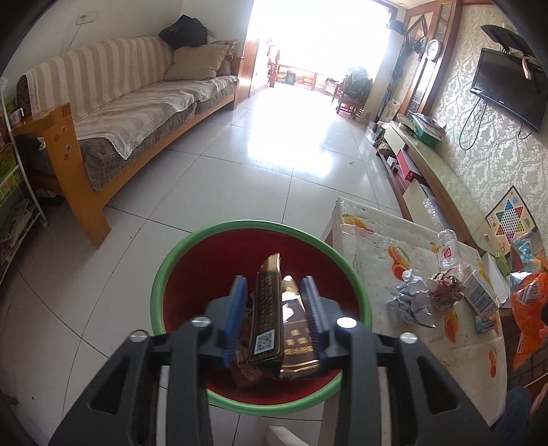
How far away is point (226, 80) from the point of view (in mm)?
1430

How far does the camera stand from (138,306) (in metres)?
0.576

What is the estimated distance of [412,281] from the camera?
0.249 metres

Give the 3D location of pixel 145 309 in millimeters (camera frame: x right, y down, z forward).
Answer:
(-433, 262, 577)

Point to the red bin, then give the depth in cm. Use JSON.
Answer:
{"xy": [182, 274], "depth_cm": 23.7}

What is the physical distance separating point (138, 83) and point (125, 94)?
152mm

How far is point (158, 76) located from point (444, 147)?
243.7 cm

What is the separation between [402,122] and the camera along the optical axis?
143.3cm

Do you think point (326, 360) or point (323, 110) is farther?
point (323, 110)

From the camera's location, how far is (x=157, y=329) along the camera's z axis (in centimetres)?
16.3

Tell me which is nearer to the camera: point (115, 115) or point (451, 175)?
point (115, 115)

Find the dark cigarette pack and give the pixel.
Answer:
(267,316)

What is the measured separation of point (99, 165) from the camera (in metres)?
0.527

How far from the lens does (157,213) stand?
33.56 inches

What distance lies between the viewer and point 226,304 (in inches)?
3.53

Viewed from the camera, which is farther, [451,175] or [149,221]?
[451,175]

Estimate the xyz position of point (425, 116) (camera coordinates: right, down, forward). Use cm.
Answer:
(138.6, -104.5, 134.1)

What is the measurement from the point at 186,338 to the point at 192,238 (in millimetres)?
191

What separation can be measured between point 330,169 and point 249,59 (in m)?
1.672
